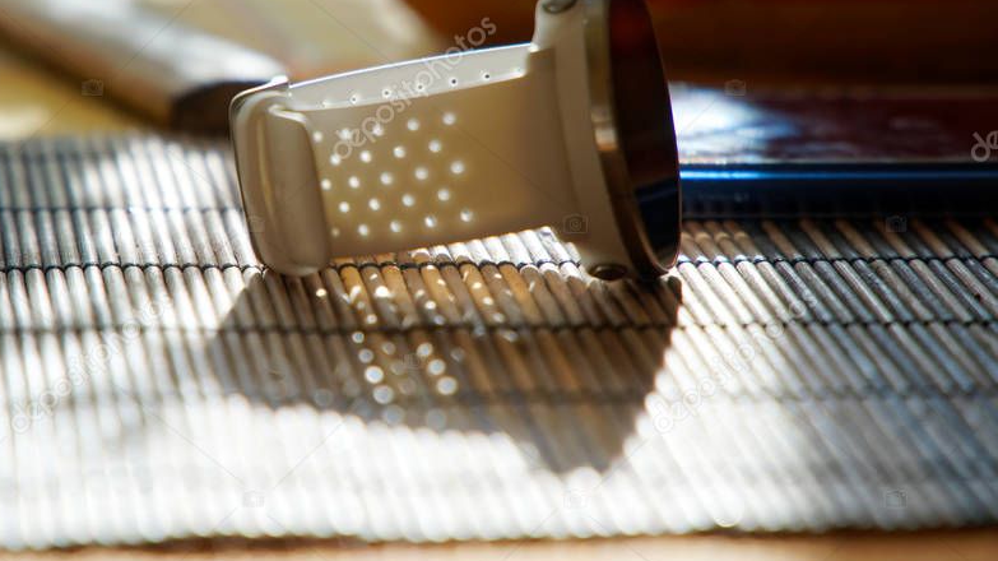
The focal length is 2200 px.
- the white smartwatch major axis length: 7.0 centimeters
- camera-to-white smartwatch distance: 35.5 centimeters
